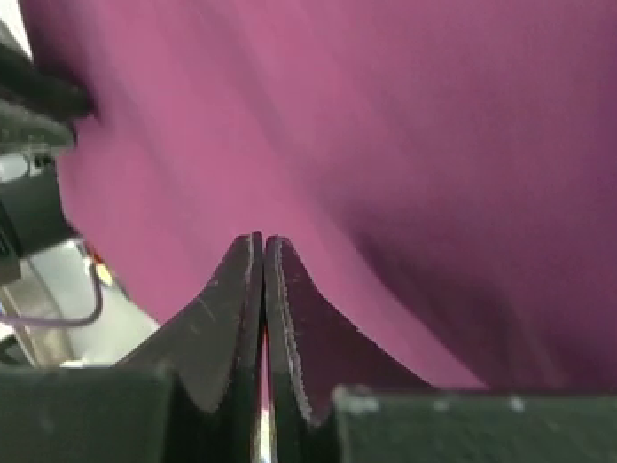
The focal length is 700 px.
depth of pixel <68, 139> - 267 mm
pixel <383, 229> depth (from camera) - 177 mm
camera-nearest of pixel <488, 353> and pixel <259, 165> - pixel <488, 353>
